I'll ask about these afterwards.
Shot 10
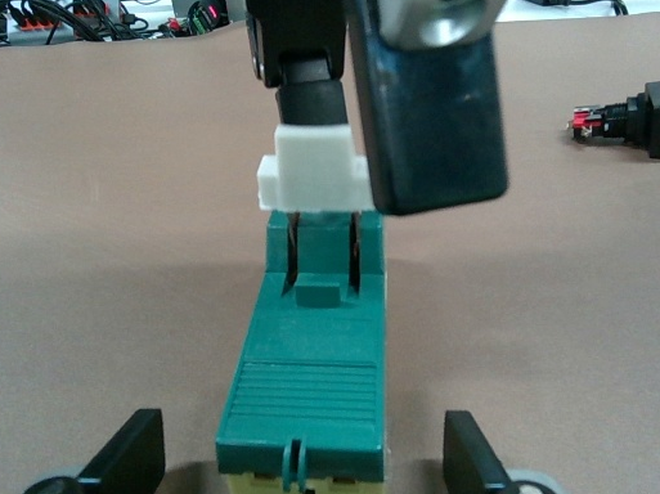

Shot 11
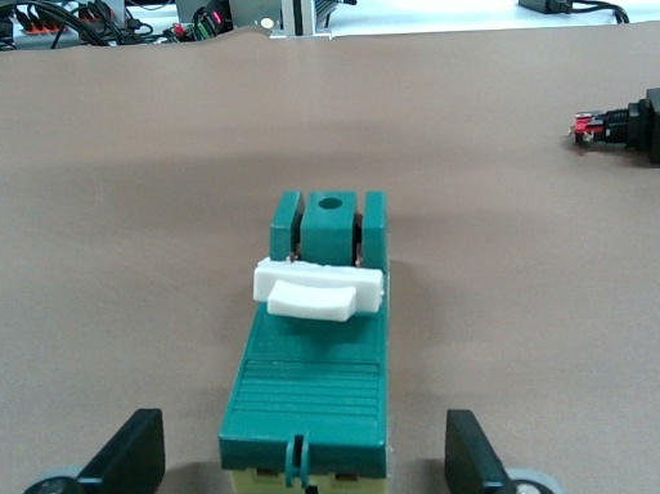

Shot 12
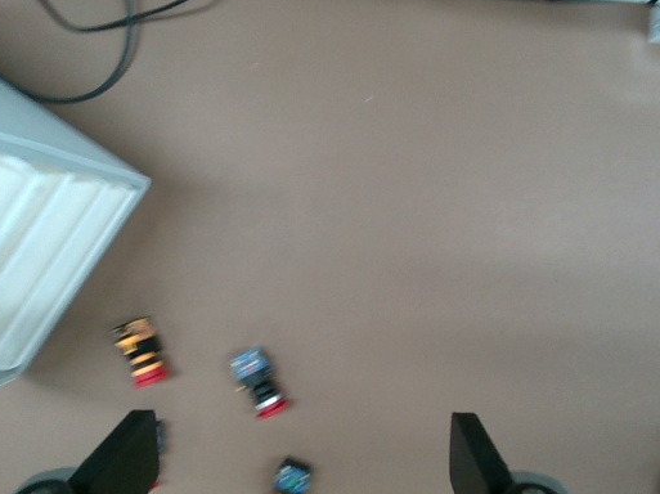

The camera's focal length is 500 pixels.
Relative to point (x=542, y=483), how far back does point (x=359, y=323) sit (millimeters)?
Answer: 480 mm.
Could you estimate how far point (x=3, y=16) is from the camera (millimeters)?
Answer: 585 mm.
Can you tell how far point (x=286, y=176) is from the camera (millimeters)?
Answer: 585 mm.
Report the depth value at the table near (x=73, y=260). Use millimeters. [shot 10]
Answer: 247 mm.
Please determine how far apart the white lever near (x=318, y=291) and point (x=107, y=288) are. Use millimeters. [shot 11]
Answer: 123 mm.
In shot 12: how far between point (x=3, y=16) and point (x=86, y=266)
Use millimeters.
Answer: 311 mm.
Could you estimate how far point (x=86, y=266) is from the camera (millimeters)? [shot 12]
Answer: 574 mm.
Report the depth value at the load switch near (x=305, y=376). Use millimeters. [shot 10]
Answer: 139 mm.
